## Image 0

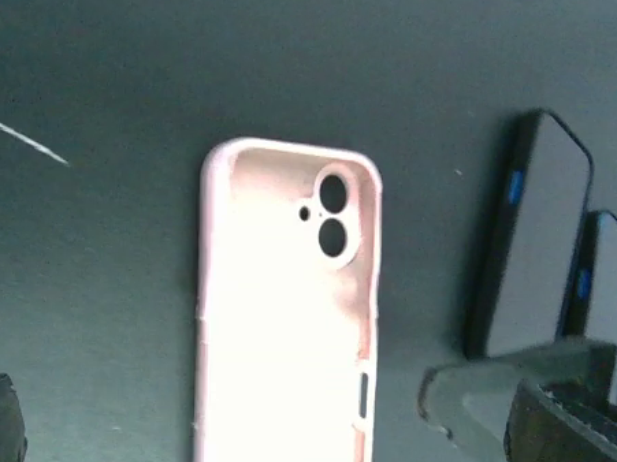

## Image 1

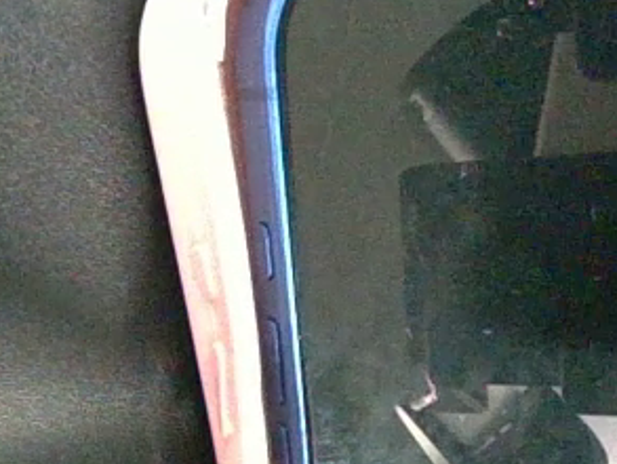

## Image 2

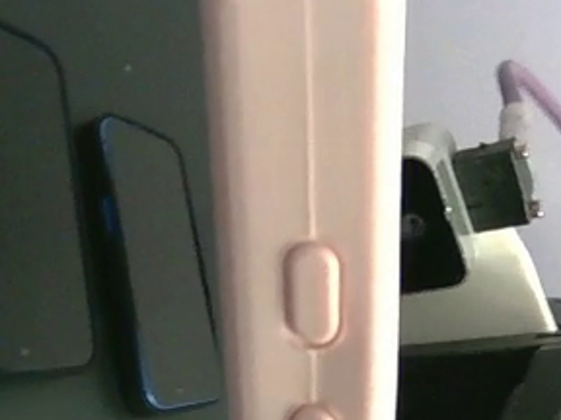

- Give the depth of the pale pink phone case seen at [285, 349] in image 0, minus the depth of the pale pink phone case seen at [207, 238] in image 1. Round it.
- 11 centimeters.
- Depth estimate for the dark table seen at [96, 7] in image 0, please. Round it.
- 16 centimeters.
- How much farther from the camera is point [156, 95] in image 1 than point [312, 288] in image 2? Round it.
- 3 centimeters.
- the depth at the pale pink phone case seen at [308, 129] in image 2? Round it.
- 5 centimeters.
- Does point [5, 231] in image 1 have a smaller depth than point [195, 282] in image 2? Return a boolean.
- True
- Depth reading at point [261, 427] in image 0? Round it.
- 20 centimeters.
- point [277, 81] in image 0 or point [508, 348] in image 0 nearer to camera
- Point [277, 81] in image 0.
